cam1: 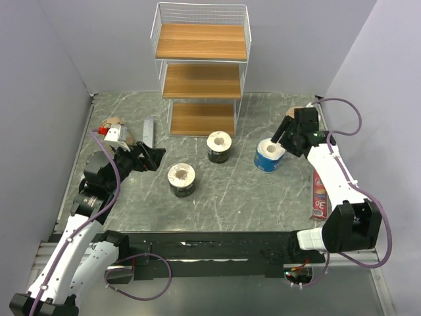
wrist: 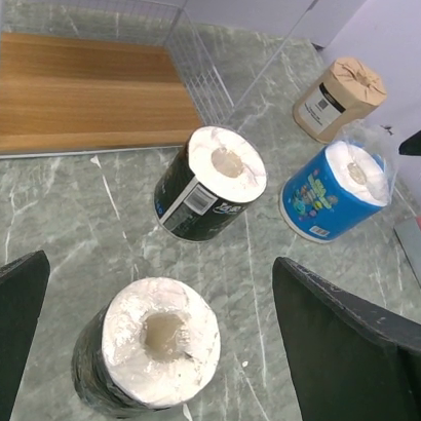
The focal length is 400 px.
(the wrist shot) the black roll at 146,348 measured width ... 9cm
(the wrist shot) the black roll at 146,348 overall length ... 14cm
